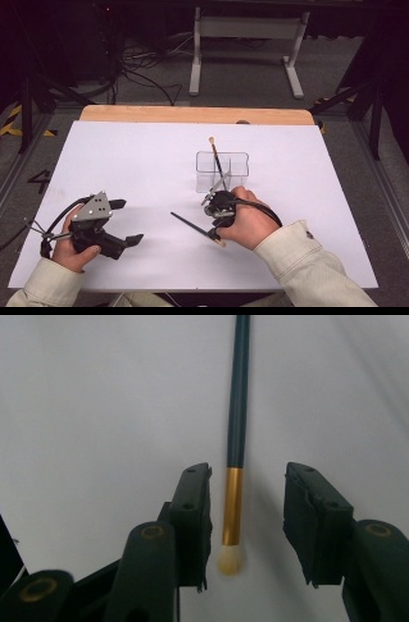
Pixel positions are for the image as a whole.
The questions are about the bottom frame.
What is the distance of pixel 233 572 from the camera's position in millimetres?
126

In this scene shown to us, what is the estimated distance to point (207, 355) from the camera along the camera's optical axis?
0.444 feet

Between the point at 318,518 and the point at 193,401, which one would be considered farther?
the point at 193,401

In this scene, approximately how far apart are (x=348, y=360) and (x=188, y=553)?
0.365 feet

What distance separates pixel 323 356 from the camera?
0.124 metres

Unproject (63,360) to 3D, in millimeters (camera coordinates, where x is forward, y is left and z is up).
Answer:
(151, 74, 57)

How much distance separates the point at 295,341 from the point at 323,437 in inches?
1.85

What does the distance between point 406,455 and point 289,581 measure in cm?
7.7

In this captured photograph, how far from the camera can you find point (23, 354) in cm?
15.6

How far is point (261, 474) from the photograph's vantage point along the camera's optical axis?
5.08 inches

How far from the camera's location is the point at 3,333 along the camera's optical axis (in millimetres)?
158

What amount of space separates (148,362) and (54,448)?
6.7 cm

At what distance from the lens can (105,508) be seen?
14.4 cm

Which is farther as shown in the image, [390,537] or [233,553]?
[233,553]

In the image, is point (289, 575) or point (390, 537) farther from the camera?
point (289, 575)

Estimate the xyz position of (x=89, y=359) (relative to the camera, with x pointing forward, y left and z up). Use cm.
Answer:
(14.8, 6.0, 5.7)

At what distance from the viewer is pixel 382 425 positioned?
0.388 feet

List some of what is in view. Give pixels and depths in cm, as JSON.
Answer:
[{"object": "loose brush", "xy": [236, 430], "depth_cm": 12.7}]
